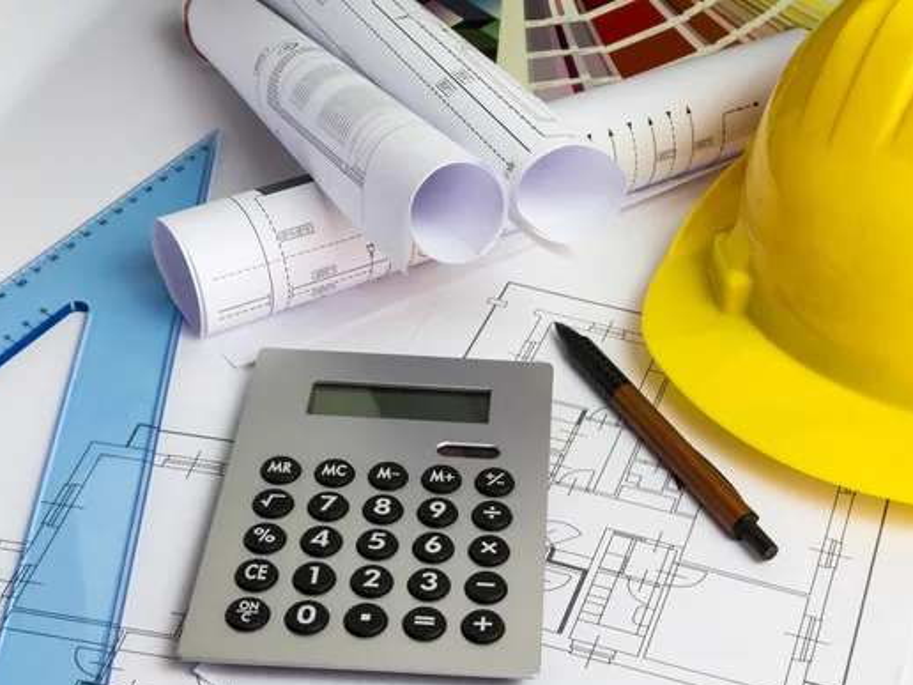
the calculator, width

158mm

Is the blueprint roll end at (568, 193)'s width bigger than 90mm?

No

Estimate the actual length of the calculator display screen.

82mm

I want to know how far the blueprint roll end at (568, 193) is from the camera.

965mm

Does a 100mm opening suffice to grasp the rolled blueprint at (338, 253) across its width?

Yes

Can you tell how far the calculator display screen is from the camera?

902mm

